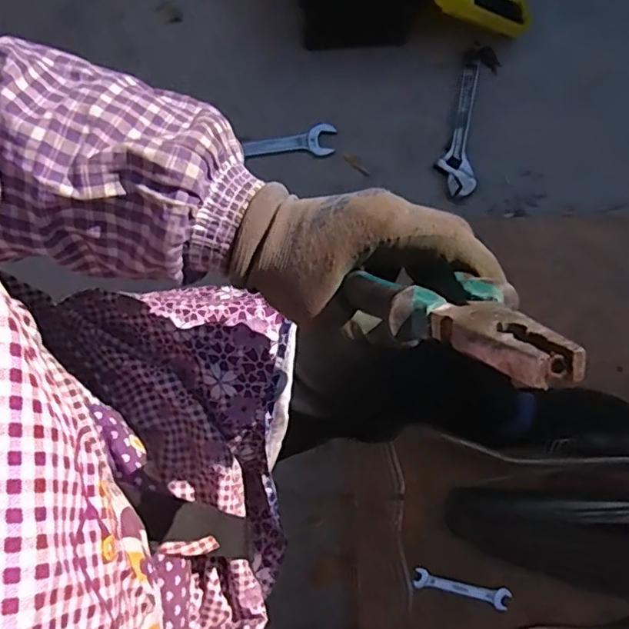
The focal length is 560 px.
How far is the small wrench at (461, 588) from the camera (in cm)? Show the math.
Edge pixels: (414, 577), (508, 600)
Physical span across the line of sight ≈ 14.4 cm
Apparent span = √((508 − 414)² + (600 − 577)²) = 97 px
Distance from the camera = focal length × physical span ÷ apparent span = 560 × 14.4 ÷ 97 = 83.1 cm
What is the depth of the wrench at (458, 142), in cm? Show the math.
Edge pixels: (465, 66), (461, 199)
Physical span across the line of sight ≈ 24.1 cm
Apparent span = √((465 − 461)² + (199 − 66)²) = 133 px
Distance from the camera = focal length × physical span ÷ apparent span = 560 × 24.1 ÷ 133 = 101.5 cm
